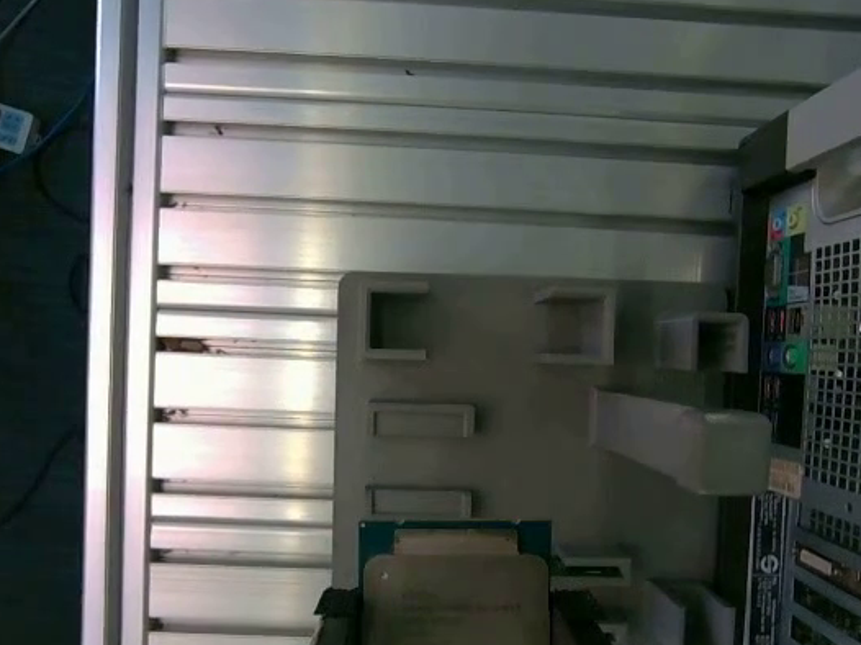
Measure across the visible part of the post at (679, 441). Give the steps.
Actual span ~ 2.7 cm
Opposite edges: (674, 480), (685, 405)
Span in pixels = sqrt((685 - 674)**2 + (480 - 405)**2) = 76 px
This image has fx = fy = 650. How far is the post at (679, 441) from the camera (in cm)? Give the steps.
Depth = focal length * actual span / span in pixels = 650 * 2.7 / 76 = 23.1 cm
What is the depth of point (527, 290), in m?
0.352
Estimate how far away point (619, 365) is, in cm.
35.6
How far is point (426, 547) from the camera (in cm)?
14.5
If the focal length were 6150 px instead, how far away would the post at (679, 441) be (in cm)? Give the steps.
Depth = focal length * actual span / span in pixels = 6150 * 2.7 / 76 = 218.5 cm
